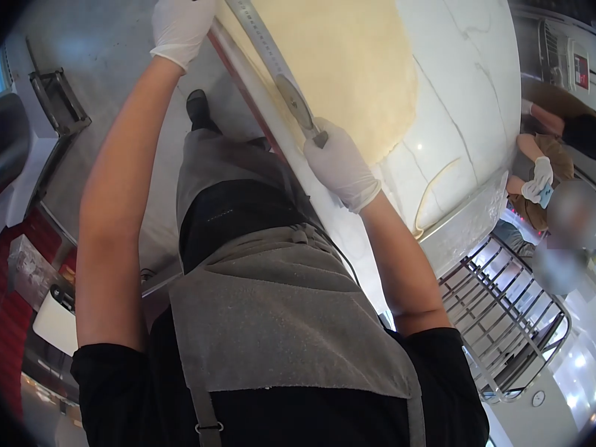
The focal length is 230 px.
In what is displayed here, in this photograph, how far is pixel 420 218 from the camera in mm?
603

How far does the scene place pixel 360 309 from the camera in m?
0.236

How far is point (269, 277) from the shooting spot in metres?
0.264

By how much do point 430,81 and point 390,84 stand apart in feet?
0.435

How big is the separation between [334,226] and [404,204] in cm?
20.1

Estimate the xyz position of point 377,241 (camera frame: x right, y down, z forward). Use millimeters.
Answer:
(111, 25, 308)

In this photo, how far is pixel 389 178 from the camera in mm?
486

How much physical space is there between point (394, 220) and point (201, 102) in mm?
1138

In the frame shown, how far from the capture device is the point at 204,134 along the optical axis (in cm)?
59.6

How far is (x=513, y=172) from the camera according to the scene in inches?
27.07

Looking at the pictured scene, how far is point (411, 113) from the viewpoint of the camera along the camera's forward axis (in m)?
0.391

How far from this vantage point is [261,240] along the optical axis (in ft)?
1.059

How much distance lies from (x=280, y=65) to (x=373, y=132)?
0.700ft

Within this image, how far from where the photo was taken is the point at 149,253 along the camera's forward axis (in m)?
1.301

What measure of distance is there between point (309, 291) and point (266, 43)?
34.1cm

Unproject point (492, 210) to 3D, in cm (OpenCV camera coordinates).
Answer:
(88.0, -5.4, 75.6)

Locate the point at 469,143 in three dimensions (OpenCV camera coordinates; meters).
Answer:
(0.505, -0.234, 0.504)
